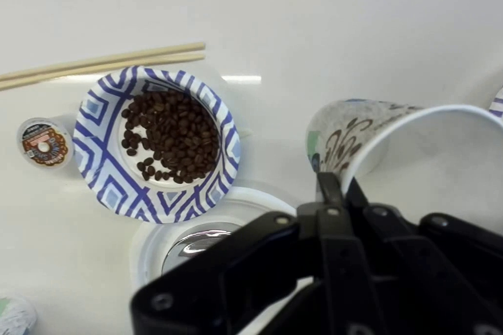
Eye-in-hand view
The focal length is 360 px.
Say which is nearer to the lens: the paper cup at (432,159) or the patterned paper bowl at (162,202). The paper cup is closest.
Teleop here, how wide is the patterned paper bowl at (162,202) so I can set the jaws? Roughly 0.148 metres.
